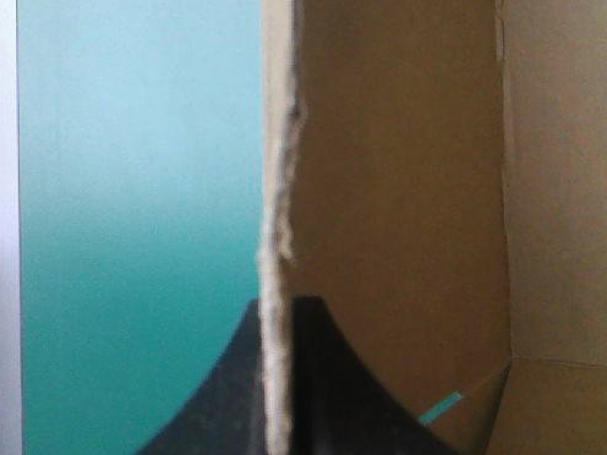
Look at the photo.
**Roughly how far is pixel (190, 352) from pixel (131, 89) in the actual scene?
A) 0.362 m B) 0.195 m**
B

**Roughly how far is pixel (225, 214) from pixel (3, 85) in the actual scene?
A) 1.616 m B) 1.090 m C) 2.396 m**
A

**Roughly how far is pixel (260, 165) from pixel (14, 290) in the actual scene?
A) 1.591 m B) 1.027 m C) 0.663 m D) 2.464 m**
A

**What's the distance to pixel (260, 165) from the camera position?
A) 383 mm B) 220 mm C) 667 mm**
A

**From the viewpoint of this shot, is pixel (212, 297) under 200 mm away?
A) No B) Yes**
A

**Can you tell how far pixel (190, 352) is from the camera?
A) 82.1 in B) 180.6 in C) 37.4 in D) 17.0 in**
D

